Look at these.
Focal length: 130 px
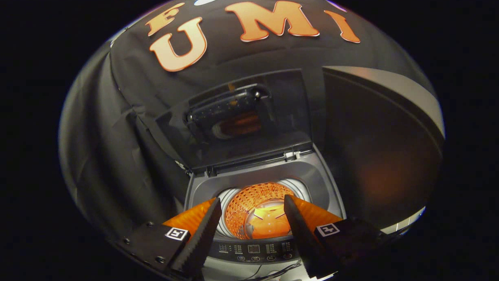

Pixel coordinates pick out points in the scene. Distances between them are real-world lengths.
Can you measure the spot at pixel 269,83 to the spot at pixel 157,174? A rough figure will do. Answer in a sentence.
Taking depth into account, the spot at pixel 269,83 and the spot at pixel 157,174 are 85 cm apart.
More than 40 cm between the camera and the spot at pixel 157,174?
yes
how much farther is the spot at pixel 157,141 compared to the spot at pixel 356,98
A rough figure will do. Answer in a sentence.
The depth gap between the spot at pixel 356,98 and the farther spot at pixel 157,141 is 51 cm.
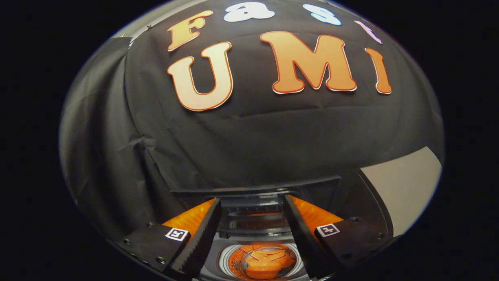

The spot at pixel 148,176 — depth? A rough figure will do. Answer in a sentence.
Seen from the camera, the spot at pixel 148,176 lies at a depth of 55 cm.
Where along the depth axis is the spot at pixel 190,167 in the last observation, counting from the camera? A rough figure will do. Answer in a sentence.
Looking through the camera, the spot at pixel 190,167 in the last observation is about 66 cm away.
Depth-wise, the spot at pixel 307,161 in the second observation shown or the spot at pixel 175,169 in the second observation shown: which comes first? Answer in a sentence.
Weighing the spot at pixel 307,161 in the second observation shown against the spot at pixel 175,169 in the second observation shown for camera distance, the nearer is the spot at pixel 307,161 in the second observation shown.
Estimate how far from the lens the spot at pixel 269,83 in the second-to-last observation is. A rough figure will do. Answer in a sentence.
From where the picture was taken, the spot at pixel 269,83 in the second-to-last observation is about 23 cm away.
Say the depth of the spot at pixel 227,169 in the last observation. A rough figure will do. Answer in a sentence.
The distance from the camera to the spot at pixel 227,169 in the last observation is 62 cm.
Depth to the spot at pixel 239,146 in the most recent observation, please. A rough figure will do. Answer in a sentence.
From the lens, the spot at pixel 239,146 in the most recent observation is about 55 cm away.
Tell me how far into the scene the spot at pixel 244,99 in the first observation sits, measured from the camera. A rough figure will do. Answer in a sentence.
The picture puts the spot at pixel 244,99 in the first observation at a depth of 25 cm.
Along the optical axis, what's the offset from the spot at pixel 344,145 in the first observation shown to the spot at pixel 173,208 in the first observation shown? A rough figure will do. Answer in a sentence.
The front-to-back separation from the spot at pixel 344,145 in the first observation shown back to the spot at pixel 173,208 in the first observation shown is 46 cm.
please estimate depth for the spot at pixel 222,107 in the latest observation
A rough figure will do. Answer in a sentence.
In camera coordinates, the spot at pixel 222,107 in the latest observation has a depth of 48 cm.
